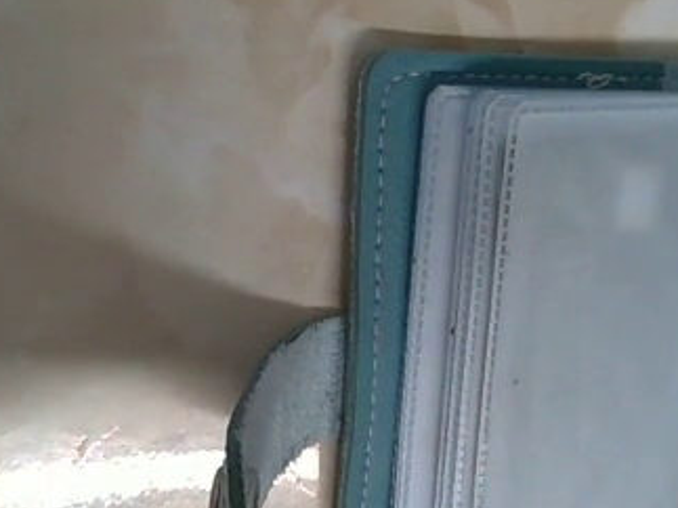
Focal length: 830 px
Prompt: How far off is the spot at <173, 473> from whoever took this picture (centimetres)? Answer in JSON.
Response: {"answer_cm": 12.9}

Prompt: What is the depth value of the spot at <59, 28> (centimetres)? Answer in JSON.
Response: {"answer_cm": 10.9}

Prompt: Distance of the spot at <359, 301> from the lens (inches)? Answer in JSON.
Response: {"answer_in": 5.2}

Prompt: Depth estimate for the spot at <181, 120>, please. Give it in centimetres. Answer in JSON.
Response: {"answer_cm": 11.8}

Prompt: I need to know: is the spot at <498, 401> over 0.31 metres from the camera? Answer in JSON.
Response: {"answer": false}

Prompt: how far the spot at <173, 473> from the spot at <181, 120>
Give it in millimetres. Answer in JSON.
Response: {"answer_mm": 55}

